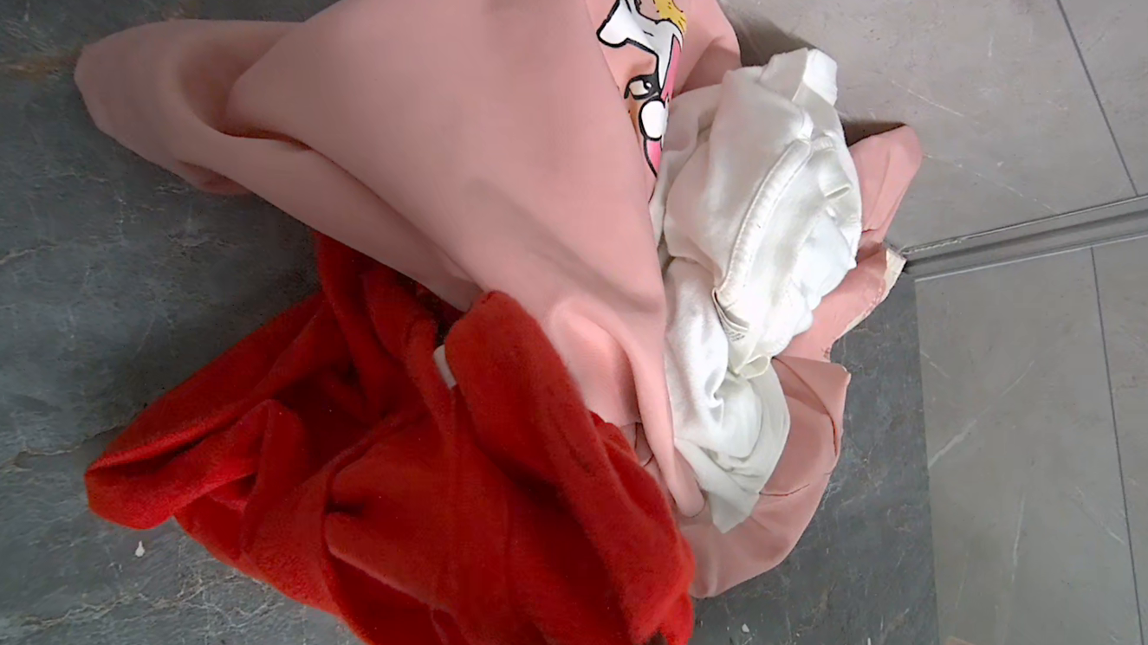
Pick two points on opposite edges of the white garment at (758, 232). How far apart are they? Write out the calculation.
Actual size ≈ 19.7 cm
Opposite edges: (742, 68), (780, 456)
Size in the image = √((780 − 742)² + (456 − 68)²) = 390 px
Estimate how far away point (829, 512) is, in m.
0.532
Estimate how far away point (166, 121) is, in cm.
17.2
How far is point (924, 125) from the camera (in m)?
0.488
